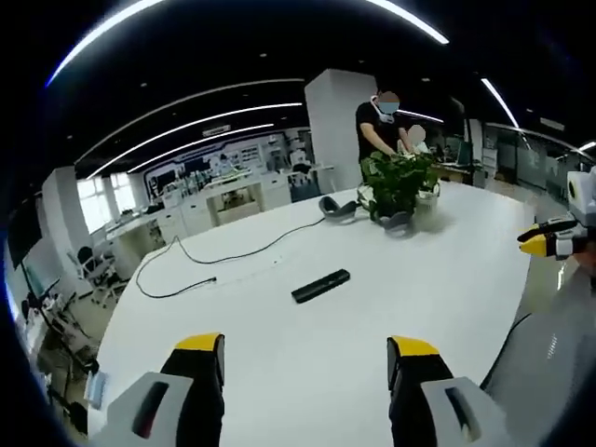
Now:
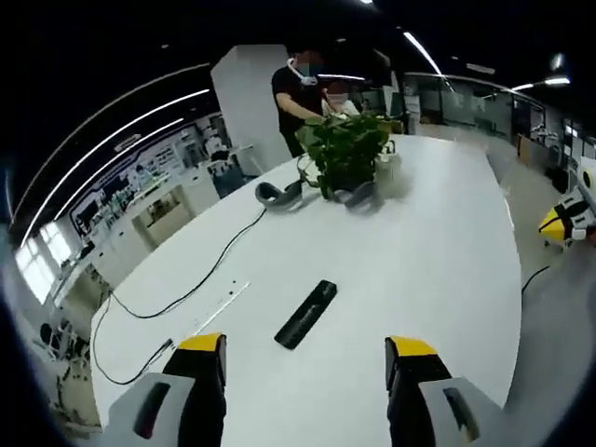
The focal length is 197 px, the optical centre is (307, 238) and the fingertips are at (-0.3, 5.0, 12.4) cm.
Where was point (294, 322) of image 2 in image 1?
[309, 288]
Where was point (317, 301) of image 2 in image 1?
[331, 280]
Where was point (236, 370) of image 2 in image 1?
[254, 308]
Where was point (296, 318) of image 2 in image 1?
[312, 286]
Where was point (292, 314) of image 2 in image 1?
[311, 283]
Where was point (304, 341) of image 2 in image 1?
[311, 301]
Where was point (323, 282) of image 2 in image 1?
[342, 270]
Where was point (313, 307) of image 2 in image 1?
[327, 283]
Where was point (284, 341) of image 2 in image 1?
[297, 297]
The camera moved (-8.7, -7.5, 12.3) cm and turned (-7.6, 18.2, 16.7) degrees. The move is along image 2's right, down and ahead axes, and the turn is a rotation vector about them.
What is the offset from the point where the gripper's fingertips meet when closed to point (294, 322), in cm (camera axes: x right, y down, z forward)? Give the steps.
Same point in image 1: (309, 288)
Lens distortion: too large to triangulate
Estimated depth ~ 32.0 cm
Right of the camera ~ -2.4 cm
Down from the camera ~ 14.5 cm
Offset = (right, down, depth) - fingertips = (-2.4, 14.5, 32.0) - (-0.3, 5.0, 12.4) = (-2.1, 9.5, 19.6) cm
Would the fingertips close on that exact spot? no
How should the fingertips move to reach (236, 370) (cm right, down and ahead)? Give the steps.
Same point in image 1: (254, 308)
Lens distortion: too large to triangulate
Estimated depth ~ 27.1 cm
Right of the camera ~ -12.5 cm
Down from the camera ~ 22.9 cm
Offset = (right, down, depth) - fingertips = (-12.5, 22.9, 27.1) - (-0.3, 5.0, 12.4) = (-12.2, 17.9, 14.7) cm
Would the fingertips close on that exact spot? no
